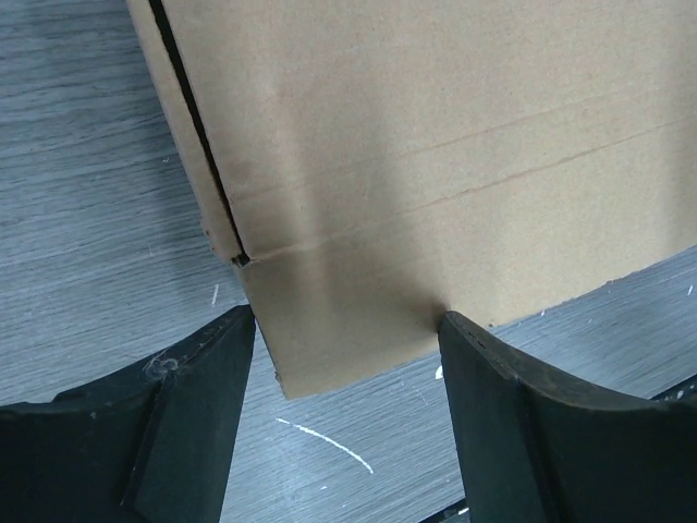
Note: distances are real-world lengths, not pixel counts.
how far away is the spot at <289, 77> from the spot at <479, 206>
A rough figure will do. 3 inches
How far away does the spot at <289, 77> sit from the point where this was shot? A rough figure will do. 4 inches
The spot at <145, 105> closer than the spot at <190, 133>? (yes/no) no
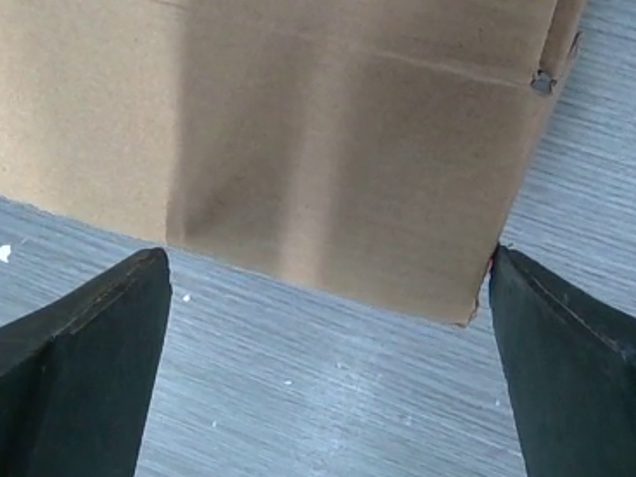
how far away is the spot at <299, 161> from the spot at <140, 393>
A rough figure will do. 2 inches
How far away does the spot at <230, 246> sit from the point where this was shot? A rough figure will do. 6 inches
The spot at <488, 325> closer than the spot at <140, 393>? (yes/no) no
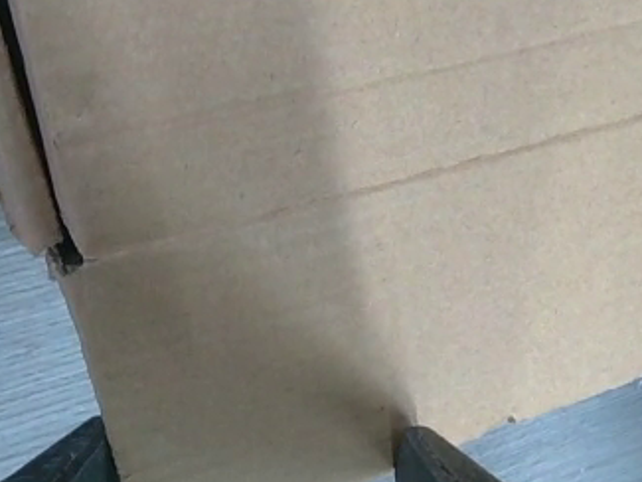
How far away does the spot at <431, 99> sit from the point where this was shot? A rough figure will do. 5 inches
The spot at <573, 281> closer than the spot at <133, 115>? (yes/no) no
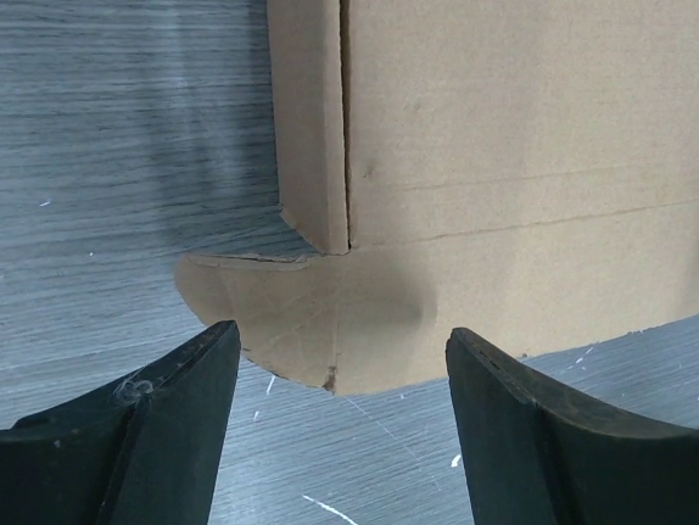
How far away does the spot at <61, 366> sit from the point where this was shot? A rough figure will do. 7 inches
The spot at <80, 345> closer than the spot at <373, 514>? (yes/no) yes
